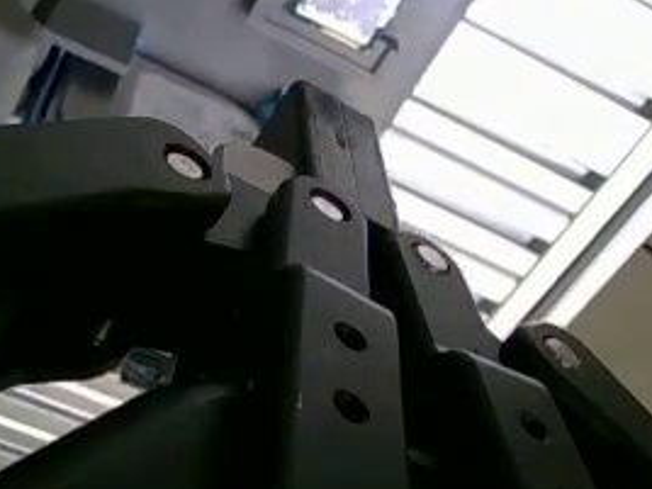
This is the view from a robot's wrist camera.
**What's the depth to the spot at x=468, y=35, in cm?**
37.4cm

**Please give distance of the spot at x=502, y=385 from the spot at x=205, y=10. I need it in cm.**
28.7cm

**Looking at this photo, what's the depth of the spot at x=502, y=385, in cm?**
9.8cm

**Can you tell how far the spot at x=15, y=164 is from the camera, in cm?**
9.2cm

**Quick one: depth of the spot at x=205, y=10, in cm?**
35.8cm

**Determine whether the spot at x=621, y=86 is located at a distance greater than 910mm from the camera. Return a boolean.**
false

